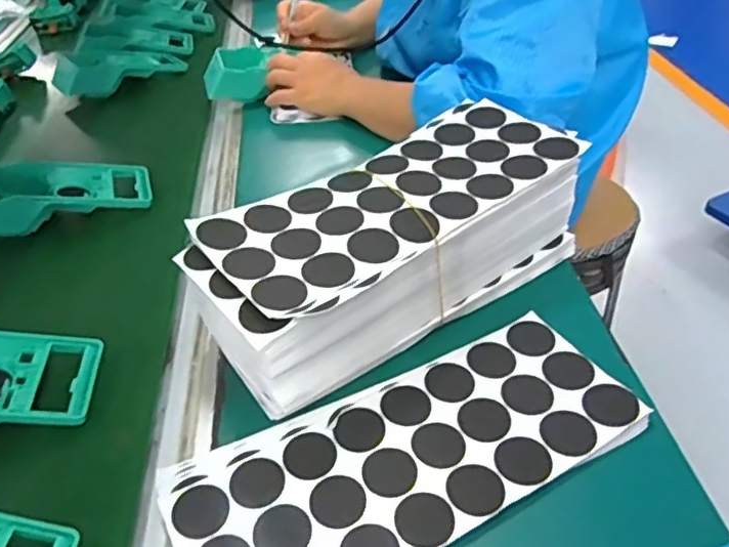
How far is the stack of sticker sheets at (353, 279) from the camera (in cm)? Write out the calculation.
Endpoints: (211, 334), (585, 142)
Physical size ~ 33.1 cm
Apparent size = sqrt((585 - 211)**2 + (334 - 142)**2) = 420 px
Focal length ~ 620 px
Depth = focal length * physical size / apparent size = 620 * 33.1 / 420 = 48.9 cm
